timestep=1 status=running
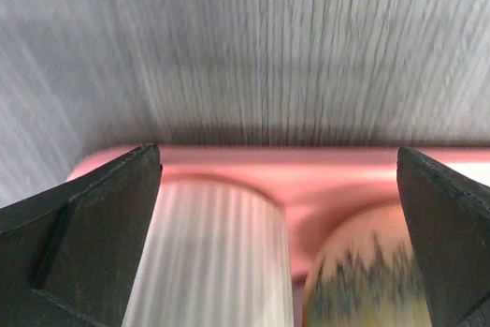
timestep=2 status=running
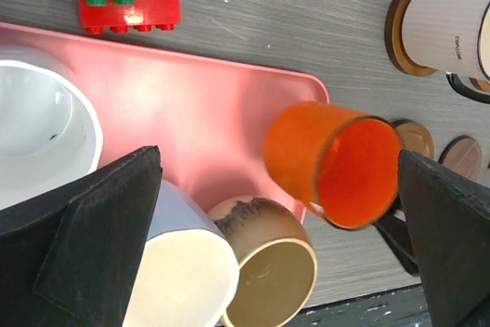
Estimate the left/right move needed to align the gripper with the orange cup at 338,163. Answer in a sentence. Taken left-right from the claw, the orange cup at 338,163 is located 2.0 inches to the right.
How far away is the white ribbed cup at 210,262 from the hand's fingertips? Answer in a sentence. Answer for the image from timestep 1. Measured at the fingertips, my distance to the white ribbed cup at 210,262 is 1.8 inches.
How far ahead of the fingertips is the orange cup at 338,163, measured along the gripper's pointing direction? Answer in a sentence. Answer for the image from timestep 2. The remaining forward travel before the fingers are even with the orange cup at 338,163 is 4.4 inches.
